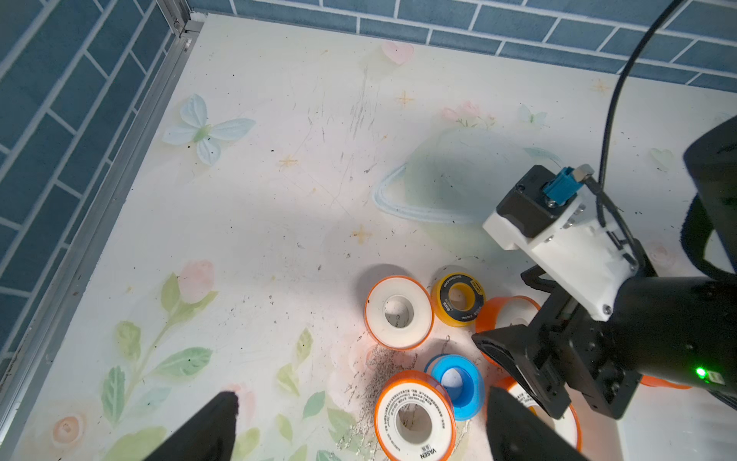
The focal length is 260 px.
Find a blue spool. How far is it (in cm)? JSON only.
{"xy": [466, 396], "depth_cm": 25.8}
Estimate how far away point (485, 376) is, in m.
0.28
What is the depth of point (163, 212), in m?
0.31
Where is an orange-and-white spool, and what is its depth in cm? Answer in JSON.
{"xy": [423, 442], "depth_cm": 22.6}
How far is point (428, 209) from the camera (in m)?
0.33
